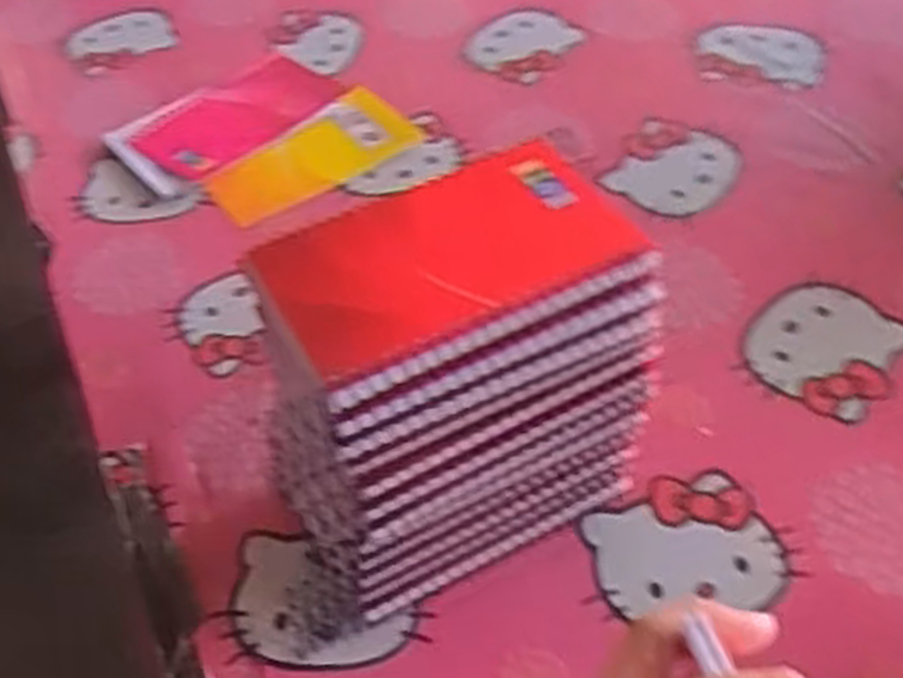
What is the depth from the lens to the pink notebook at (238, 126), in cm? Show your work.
Opposite edges: (131, 173), (329, 77)
Physical span parallel to the image plane ≈ 14.2 cm
Span in pixels = √((329 - 131)² + (173 - 77)²) = 220 px
Focal length ≈ 1120 px
Distance = focal length · physical span / span in pixels = 1120 · 14.2 / 220 = 72.3 cm
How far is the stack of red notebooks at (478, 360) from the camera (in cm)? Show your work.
Opposite edges: (543, 143), (314, 639)
Physical span parallel to the image plane ≈ 22.3 cm
Span in pixels = √((543 - 314)² + (639 - 143)²) = 546 px
Distance = focal length · physical span / span in pixels = 1120 · 22.3 / 546 = 45.7 cm
